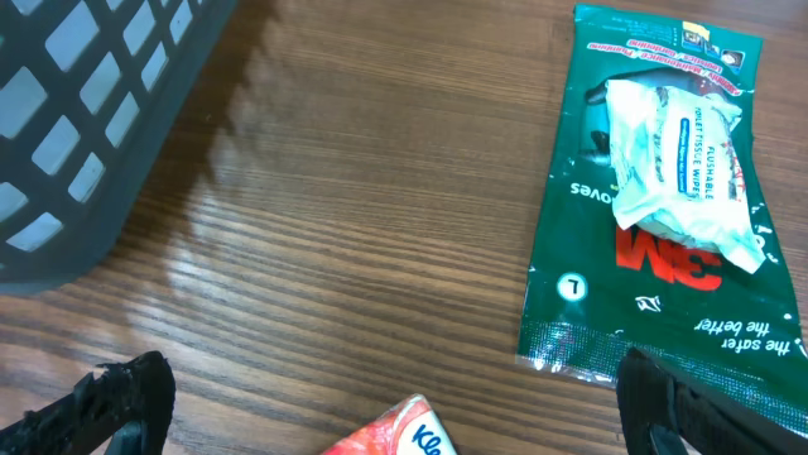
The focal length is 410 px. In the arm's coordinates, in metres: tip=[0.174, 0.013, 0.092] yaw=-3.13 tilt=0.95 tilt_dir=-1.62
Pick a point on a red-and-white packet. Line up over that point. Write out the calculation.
Red-and-white packet: at (405, 434)
Spot straight below the gripper: (382, 409)
Error right in the picture: about 0.009 m
Error up in the picture: about -0.010 m
Picture right, in the arm's axes = (cos(yaw), sin(yaw)) = (cos(-3.13), sin(-3.13)) = (-1.000, -0.012)
Picture up, in the arm's axes = (-sin(yaw), cos(yaw)) = (0.012, -1.000)
Move = error right * picture right + error up * picture up = 0.009 * (-1.000, -0.012) + (-0.010) * (0.012, -1.000) = (-0.009, 0.010) m
Goal = tip + move = (0.174, 0.013) + (-0.009, 0.010) = (0.165, 0.023) m
Length of the move = sqrt((-0.009)^2 + 0.010^2) = 0.013 m
Lined up before the move (within 0.02 m)? 0.013 < 0.02, so yes
